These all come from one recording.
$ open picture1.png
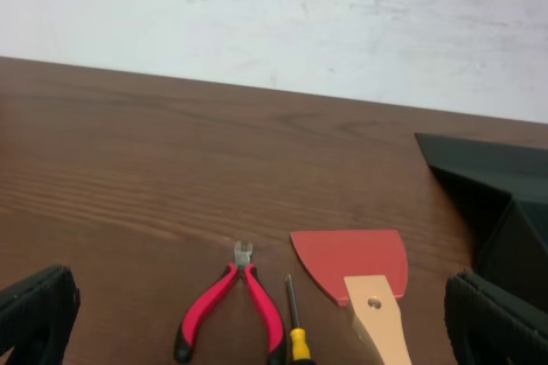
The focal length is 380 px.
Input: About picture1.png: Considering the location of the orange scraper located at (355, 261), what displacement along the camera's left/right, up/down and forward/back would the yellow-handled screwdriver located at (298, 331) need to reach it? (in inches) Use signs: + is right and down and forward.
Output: +2.0, -1.3, +2.2
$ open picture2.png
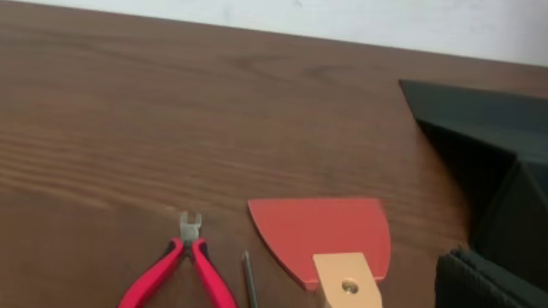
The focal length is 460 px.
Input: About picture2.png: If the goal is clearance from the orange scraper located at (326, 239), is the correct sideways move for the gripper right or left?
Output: left
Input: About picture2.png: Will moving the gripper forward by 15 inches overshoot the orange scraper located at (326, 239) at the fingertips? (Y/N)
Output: Y
